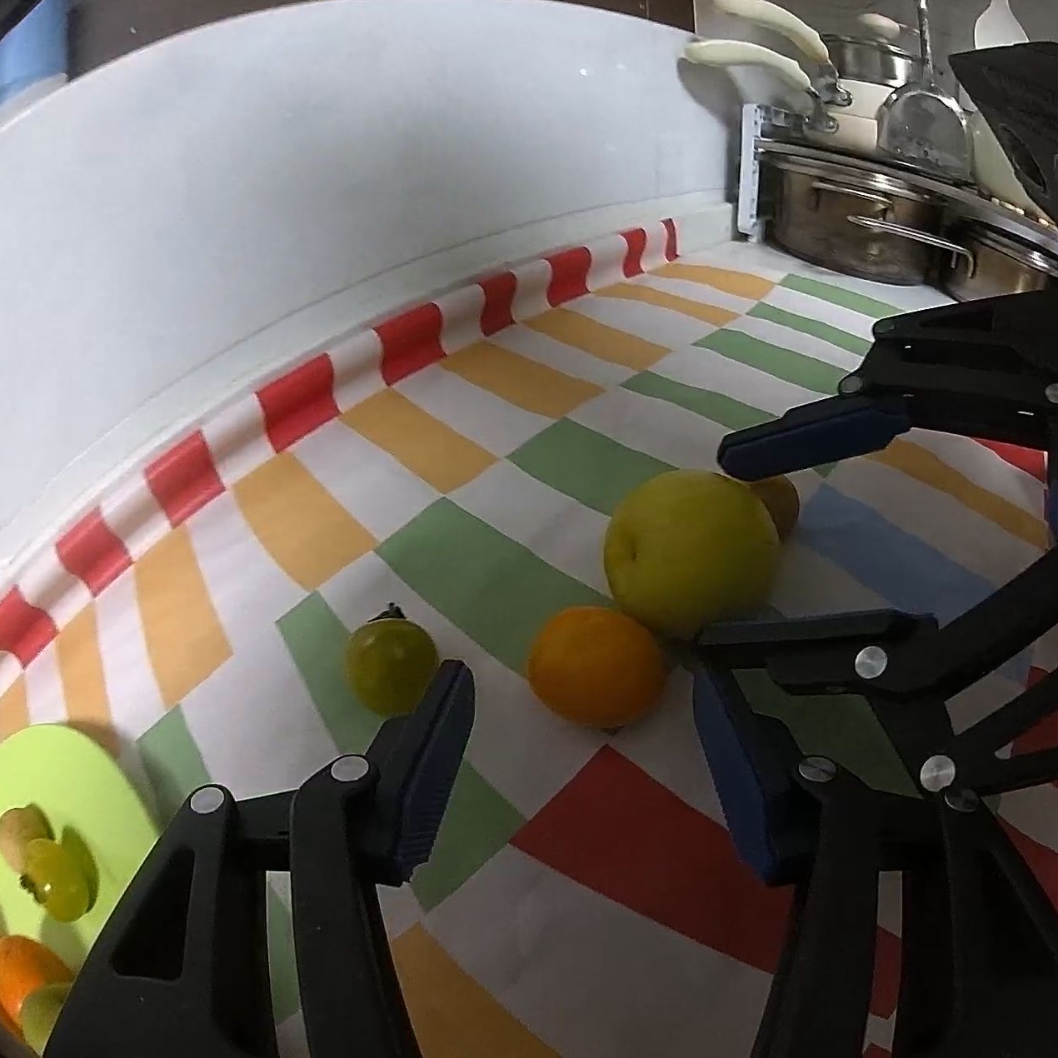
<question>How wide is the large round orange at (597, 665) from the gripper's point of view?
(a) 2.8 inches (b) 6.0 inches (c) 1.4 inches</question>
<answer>(c)</answer>
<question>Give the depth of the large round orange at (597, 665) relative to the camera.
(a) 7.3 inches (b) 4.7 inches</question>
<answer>(b)</answer>
